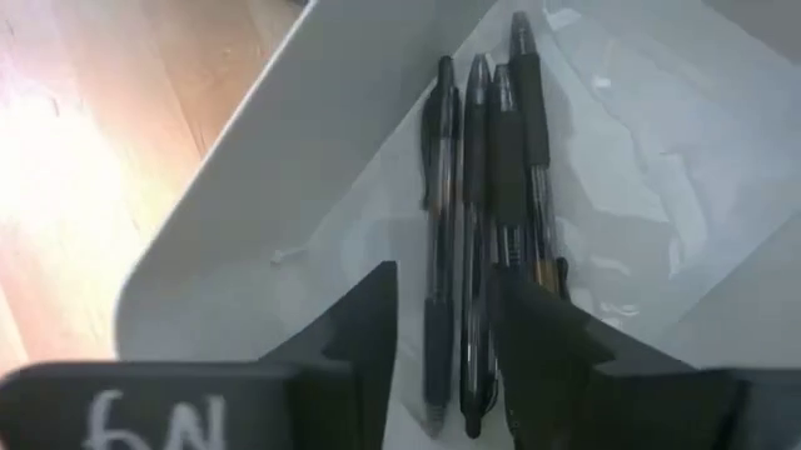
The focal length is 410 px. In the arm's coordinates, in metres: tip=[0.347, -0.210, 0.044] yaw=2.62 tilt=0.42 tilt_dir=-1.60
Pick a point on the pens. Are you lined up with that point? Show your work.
Pens: pixel (477, 225)
Spot straight below the gripper: (451, 274)
Gap right in the picture ≈ 0.009 m
Gap up in the picture ≈ 0.018 m
Picture right, in the arm's axes = (cos(yaw), sin(yaw)) = (cos(2.62), sin(2.62)) = (-0.867, 0.498)
Picture up, in the arm's axes = (-sin(yaw), cos(yaw)) = (-0.498, -0.867)
Move = gap right * picture right + gap up * picture up = 0.009 * (-0.867, 0.498) + 0.018 * (-0.498, -0.867) = (-0.017, -0.011) m
Target = tip + move = (0.347, -0.210) + (-0.017, -0.011) = (0.330, -0.221) m
Distance to move = sqrt((-0.017)^2 + (-0.011)^2) = 0.02025 m
Lined up (within 0.02 m)? 0.02025 >= 0.02, so no
